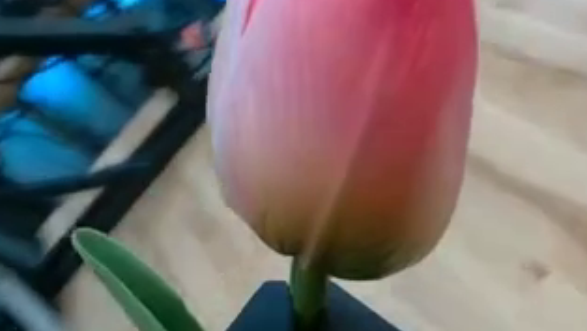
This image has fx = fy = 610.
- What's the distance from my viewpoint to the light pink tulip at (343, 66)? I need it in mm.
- 82 mm
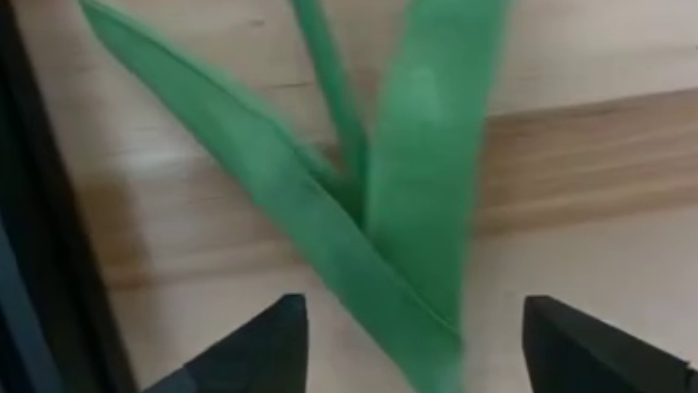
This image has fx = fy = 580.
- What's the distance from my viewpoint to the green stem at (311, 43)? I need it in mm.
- 104 mm
